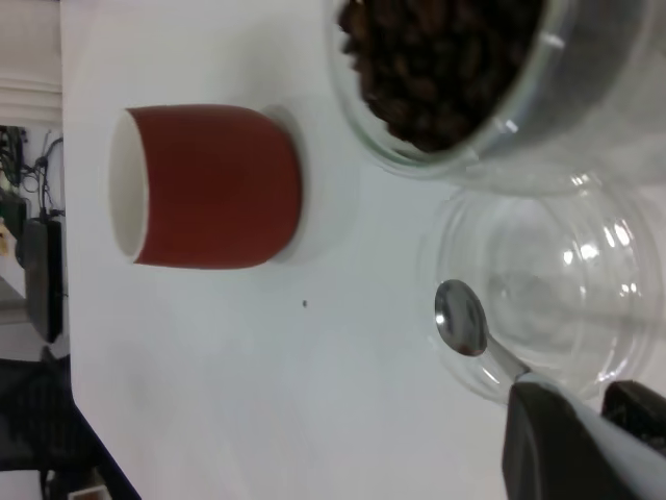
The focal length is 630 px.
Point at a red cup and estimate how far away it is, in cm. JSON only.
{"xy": [204, 177], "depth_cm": 31.8}
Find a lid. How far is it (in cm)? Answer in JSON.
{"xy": [563, 271], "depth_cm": 21.7}
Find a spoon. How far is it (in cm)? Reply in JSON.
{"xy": [461, 322], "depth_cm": 20.5}
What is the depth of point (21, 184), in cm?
182.4
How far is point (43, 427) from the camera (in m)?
2.325
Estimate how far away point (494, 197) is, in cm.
24.0
